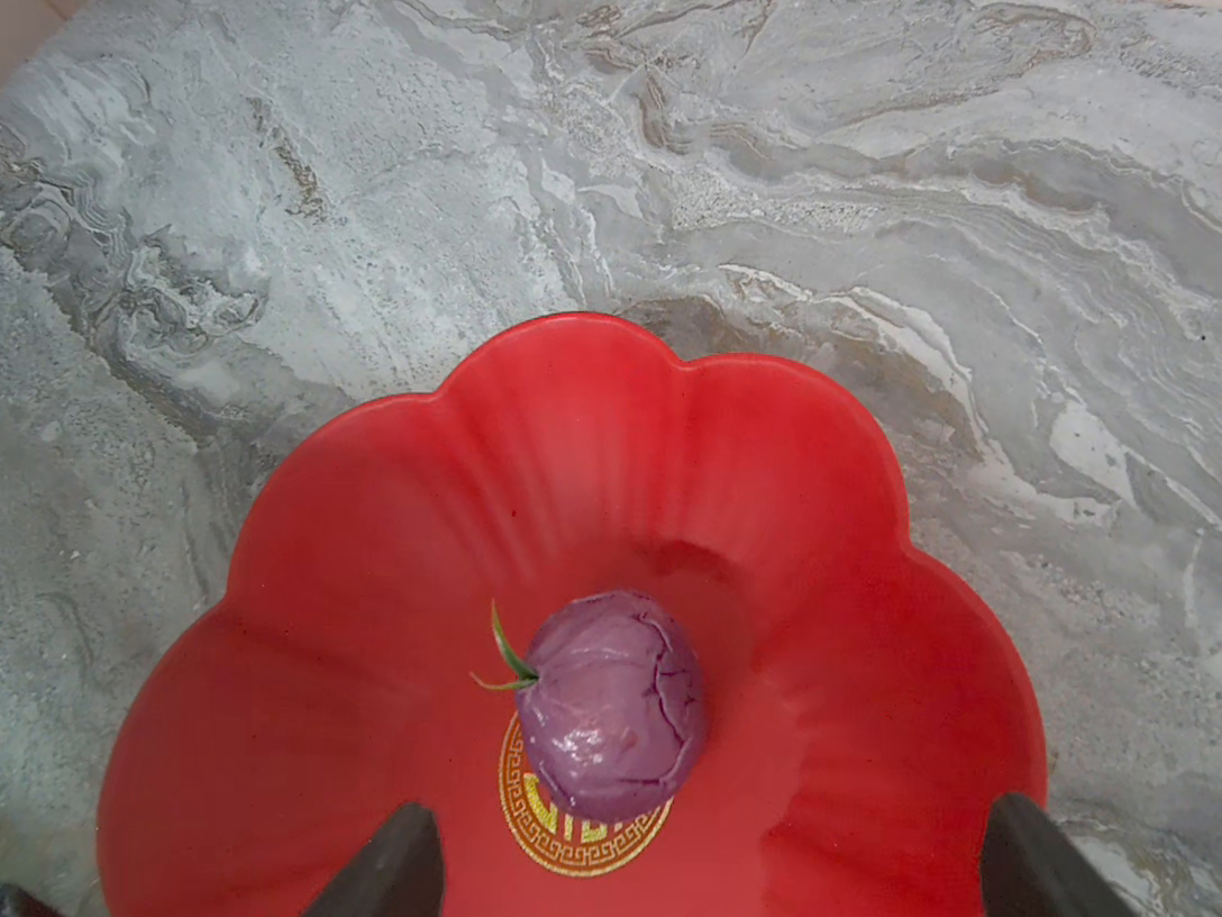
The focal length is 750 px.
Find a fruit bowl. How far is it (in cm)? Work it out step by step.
Position in the image: (844, 510)
Edge pixels: (133, 705), (1037, 705)
Apparent size = 1037 - 133 = 904 px
Real size ~ 25.6 cm
Distance = focal length * real size / apparent size = 750 * 25.6 / 904 = 21.2 cm
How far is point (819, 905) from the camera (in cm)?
20.5
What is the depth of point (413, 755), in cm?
25.3
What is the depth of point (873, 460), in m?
0.22
